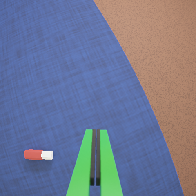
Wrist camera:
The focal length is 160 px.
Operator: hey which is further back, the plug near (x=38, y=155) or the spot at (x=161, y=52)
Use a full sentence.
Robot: When the plug near (x=38, y=155) and the spot at (x=161, y=52) are compared by camera distance, the farther is the spot at (x=161, y=52).
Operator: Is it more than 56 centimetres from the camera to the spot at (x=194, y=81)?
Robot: Yes
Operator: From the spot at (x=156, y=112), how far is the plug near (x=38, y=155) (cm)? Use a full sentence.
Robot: The spot at (x=156, y=112) and the plug near (x=38, y=155) are 93.9 centimetres apart.
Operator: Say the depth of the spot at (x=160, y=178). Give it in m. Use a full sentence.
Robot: The distance between the lens and the spot at (x=160, y=178) is 0.202 metres.
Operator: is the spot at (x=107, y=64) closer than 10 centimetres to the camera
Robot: No
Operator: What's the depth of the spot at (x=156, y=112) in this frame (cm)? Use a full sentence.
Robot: In camera coordinates, the spot at (x=156, y=112) has a depth of 100.8 centimetres.
